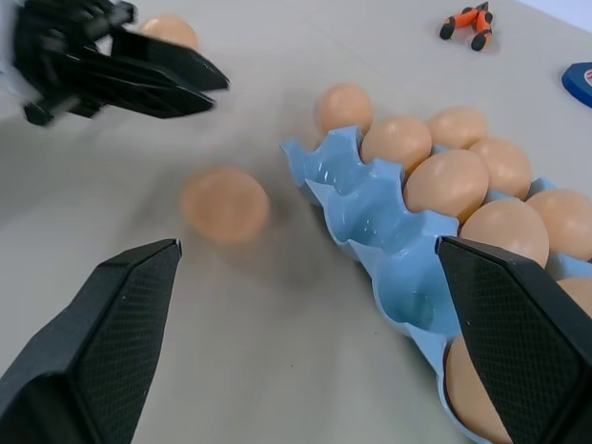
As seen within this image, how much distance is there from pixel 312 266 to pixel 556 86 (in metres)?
0.36

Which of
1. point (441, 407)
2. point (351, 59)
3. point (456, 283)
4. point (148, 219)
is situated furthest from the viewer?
point (351, 59)

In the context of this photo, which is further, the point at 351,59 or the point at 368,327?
the point at 351,59

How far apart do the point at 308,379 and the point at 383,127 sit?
6.11 inches

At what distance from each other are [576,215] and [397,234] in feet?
0.30

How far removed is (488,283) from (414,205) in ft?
0.46

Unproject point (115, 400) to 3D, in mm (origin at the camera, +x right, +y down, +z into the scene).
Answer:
(-31, 31, 64)

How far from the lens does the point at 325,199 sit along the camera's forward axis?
197 millimetres

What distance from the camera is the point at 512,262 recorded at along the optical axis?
2.97 inches

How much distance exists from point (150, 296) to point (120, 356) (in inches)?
0.65

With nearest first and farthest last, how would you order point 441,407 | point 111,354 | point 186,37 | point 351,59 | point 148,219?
point 111,354
point 441,407
point 148,219
point 186,37
point 351,59

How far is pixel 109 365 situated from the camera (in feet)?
0.20

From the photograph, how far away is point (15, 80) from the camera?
0.19m

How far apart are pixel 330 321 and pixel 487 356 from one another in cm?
11.8

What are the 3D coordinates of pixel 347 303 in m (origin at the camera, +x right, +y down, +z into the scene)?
(0.027, 0.043, 0.201)

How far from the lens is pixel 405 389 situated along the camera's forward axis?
17.1 cm

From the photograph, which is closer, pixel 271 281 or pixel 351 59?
pixel 271 281

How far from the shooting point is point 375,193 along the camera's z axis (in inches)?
8.65

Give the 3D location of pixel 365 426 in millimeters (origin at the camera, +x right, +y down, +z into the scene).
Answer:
(29, 86, 159)

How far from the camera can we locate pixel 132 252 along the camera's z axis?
0.08m

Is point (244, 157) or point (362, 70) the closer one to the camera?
point (244, 157)

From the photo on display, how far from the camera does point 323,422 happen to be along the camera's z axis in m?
0.16

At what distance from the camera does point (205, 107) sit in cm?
20.3
